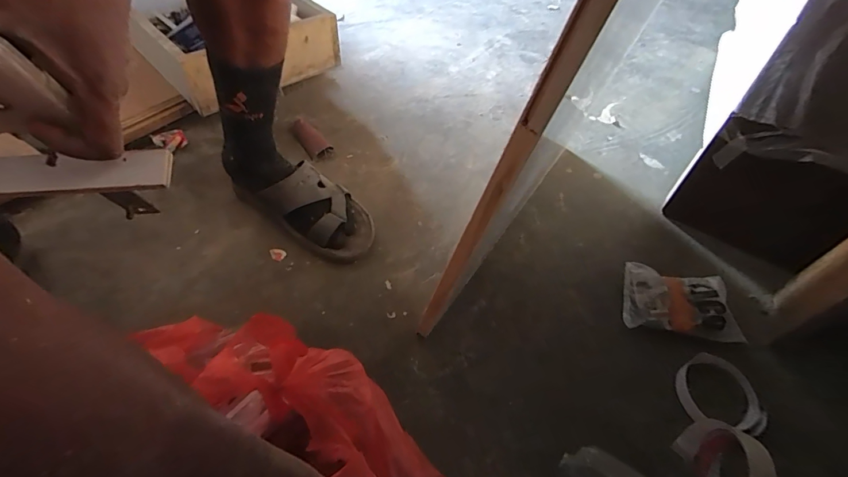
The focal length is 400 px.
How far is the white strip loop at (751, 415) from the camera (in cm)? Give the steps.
Opposite edges: (675, 390), (767, 413)
Actual size ≈ 12.2 cm
Size in pixels = √((767 − 675)² + (413 − 390)²) = 95 px
Depth = focal length × actual size ÷ size in pixels = 400 × 12.2 ÷ 95 = 51.4 cm
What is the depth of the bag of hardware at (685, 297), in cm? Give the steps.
Opposite edges: (622, 319), (745, 337)
Actual size ≈ 18.2 cm
Size in pixels = √((745 − 622)² + (337 − 319)²) = 124 px
Depth = focal length × actual size ÷ size in pixels = 400 × 18.2 ÷ 124 = 58.7 cm
